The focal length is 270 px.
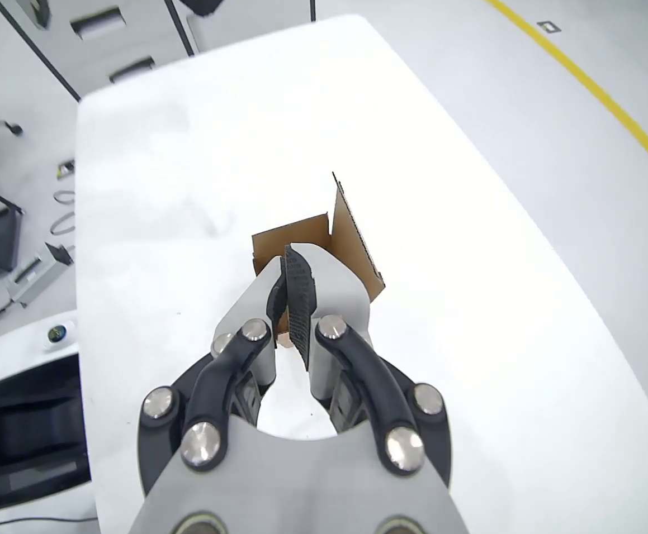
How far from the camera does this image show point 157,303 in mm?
326

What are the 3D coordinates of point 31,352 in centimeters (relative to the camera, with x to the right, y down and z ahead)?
(-75.3, 22.1, 60.4)

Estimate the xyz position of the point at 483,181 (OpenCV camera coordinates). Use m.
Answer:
(0.221, -0.119, 0.381)

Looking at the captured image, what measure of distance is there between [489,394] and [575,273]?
3.626ft

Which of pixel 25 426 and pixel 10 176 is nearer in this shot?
pixel 25 426

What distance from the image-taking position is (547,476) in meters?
0.256

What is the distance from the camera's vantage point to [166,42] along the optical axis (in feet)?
2.065

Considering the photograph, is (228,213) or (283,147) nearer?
(228,213)

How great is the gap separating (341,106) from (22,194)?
177.2 centimetres

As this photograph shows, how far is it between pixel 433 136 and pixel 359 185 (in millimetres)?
148

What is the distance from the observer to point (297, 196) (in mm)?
381

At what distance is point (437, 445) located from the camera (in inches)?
2.50

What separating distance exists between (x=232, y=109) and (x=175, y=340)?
1.253ft

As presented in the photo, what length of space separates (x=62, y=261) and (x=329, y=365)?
1476 mm

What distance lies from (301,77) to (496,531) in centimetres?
66.5

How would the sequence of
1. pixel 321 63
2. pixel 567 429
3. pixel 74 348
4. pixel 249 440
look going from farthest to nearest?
pixel 74 348 → pixel 321 63 → pixel 567 429 → pixel 249 440

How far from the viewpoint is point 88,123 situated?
0.434m

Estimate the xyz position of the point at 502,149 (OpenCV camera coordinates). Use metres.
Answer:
(0.839, -0.552, 1.270)

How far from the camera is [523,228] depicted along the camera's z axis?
35.2cm

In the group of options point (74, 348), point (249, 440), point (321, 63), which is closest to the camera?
point (249, 440)

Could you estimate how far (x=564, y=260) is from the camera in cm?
106.3

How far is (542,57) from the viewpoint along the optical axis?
59.97 inches

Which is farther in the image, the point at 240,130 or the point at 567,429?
the point at 240,130
